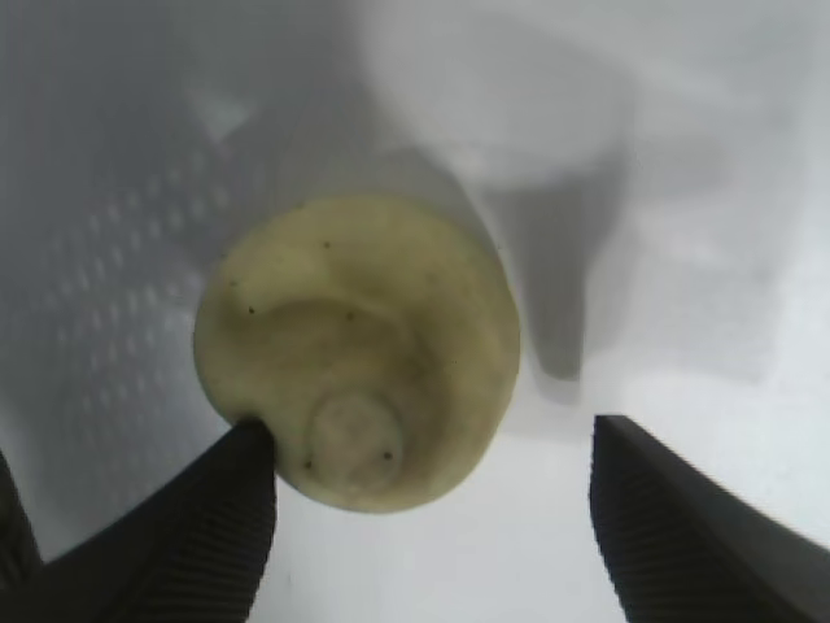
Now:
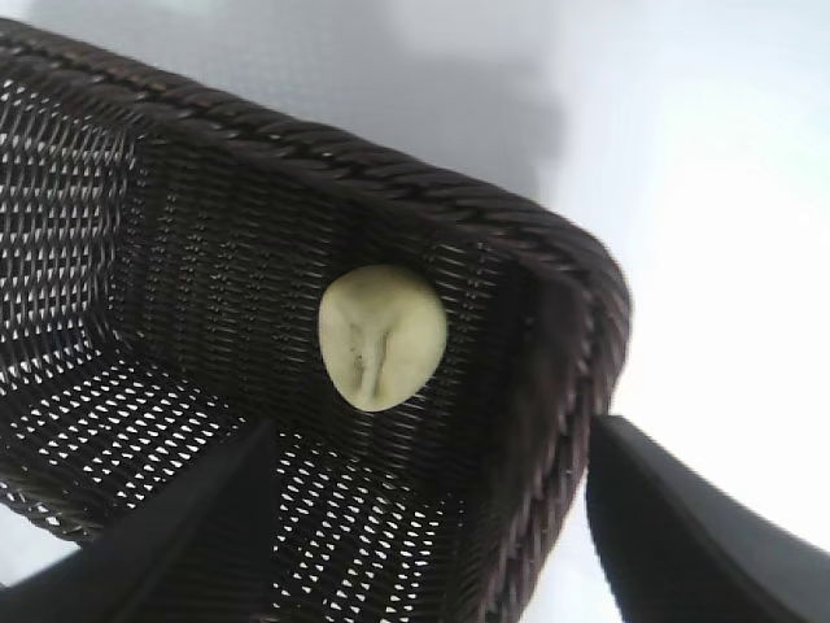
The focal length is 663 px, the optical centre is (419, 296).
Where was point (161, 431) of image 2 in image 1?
out of view
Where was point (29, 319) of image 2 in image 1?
out of view
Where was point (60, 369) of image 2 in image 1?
out of view
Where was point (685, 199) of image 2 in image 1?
out of view
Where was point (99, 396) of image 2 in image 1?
out of view
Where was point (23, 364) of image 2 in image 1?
out of view
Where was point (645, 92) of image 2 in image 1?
out of view
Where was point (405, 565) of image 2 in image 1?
out of view
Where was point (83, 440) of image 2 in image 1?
out of view
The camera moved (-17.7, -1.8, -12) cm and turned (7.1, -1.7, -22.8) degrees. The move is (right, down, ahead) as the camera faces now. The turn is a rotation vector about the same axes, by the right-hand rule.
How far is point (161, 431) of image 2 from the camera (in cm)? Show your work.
Same point in image 1: out of view, so can't triangulate
Estimated depth ≈ 32.3 cm
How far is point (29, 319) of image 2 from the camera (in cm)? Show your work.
Same point in image 1: out of view, so can't triangulate
Estimated depth ≈ 33.0 cm
